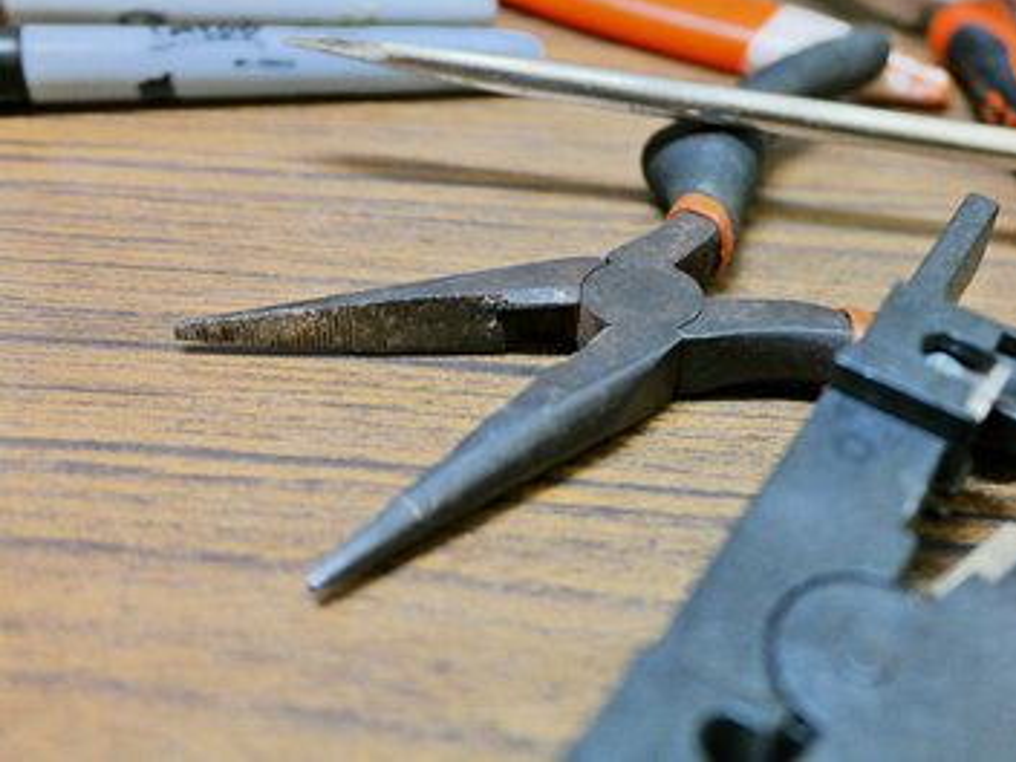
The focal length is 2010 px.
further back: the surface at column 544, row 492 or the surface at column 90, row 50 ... the surface at column 90, row 50
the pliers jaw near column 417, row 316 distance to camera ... 25cm
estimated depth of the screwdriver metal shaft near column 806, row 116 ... 28cm
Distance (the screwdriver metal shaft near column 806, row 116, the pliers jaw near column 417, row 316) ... 7cm
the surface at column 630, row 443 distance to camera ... 25cm
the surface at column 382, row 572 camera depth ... 23cm
